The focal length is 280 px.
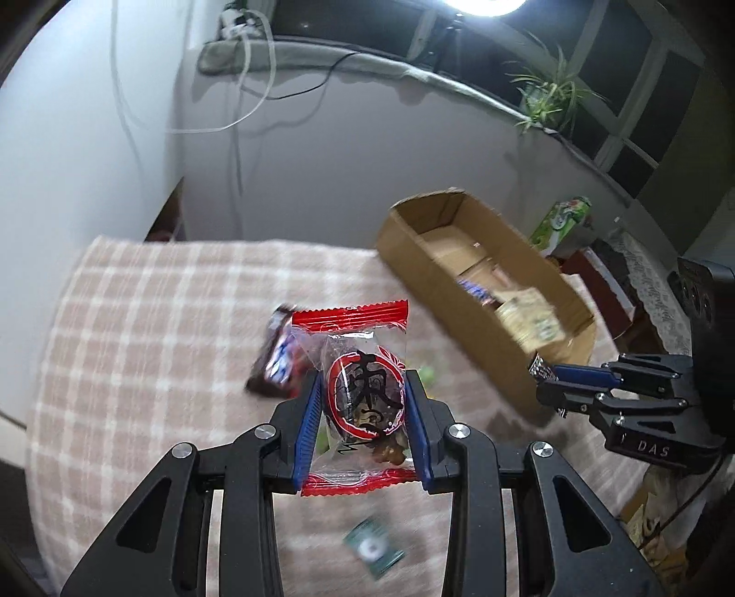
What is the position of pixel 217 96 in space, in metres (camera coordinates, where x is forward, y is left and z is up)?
(0.401, 0.294, 0.426)

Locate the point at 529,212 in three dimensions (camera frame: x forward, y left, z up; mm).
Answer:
(778, -551, 306)

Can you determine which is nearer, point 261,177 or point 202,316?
point 202,316

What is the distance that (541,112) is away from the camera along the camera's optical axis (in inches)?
16.82

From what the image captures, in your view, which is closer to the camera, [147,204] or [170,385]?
[170,385]

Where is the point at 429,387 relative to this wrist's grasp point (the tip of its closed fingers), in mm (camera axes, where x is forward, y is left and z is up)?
(100, -57, -36)

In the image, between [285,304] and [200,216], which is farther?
[200,216]

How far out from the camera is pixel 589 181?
0.67 metres

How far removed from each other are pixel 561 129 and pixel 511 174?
8.57 inches

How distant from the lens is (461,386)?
0.24 metres

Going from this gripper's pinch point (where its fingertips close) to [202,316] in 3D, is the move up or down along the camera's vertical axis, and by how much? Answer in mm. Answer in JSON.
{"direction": "up", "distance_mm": 25}

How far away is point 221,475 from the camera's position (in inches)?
2.38

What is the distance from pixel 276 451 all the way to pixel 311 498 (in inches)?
4.76

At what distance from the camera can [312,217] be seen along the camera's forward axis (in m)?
0.71

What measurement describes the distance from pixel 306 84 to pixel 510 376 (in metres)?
0.59

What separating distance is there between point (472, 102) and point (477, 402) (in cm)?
62.2

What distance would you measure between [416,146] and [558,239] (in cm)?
57.3

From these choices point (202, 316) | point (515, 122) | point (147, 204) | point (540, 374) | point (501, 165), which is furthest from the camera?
point (501, 165)

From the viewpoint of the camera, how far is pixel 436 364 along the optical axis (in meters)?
0.25

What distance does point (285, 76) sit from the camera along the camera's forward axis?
405 mm

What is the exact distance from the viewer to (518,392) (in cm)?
22.8

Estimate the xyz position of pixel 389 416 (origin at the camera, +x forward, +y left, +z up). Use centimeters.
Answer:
(9.8, -1.0, -4.1)

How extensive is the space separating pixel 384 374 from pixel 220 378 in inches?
5.75

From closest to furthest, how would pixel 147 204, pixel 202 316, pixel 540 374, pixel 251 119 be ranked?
1. pixel 540 374
2. pixel 202 316
3. pixel 147 204
4. pixel 251 119

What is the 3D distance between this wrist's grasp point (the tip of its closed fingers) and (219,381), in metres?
0.12

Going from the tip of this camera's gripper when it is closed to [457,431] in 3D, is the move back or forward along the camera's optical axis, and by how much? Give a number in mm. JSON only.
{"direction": "back", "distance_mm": 56}

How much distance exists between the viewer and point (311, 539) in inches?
5.35
